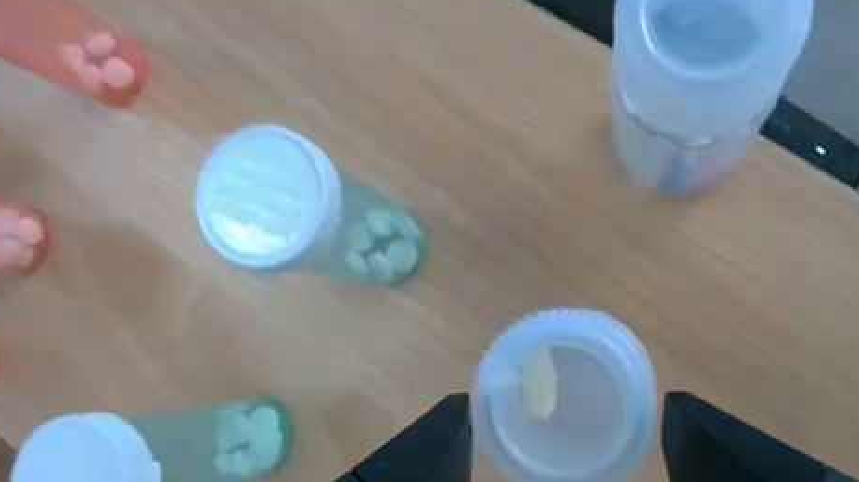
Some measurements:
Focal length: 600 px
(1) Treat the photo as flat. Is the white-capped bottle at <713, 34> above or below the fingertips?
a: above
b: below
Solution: a
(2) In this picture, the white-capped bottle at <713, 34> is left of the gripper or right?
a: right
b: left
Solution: a
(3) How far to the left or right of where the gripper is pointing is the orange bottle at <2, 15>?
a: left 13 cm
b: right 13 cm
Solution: a
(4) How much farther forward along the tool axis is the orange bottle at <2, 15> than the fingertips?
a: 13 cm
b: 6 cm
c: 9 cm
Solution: b
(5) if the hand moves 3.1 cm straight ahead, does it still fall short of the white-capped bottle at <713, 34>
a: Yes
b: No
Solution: b
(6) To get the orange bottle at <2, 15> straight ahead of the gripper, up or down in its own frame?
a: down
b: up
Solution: b
